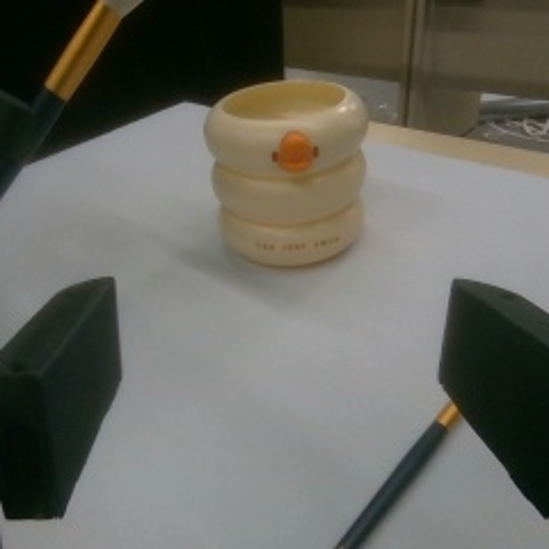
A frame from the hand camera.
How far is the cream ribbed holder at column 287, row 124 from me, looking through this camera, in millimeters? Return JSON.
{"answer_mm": 276}
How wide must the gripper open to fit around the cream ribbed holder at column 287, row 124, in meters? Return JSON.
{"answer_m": 0.095}
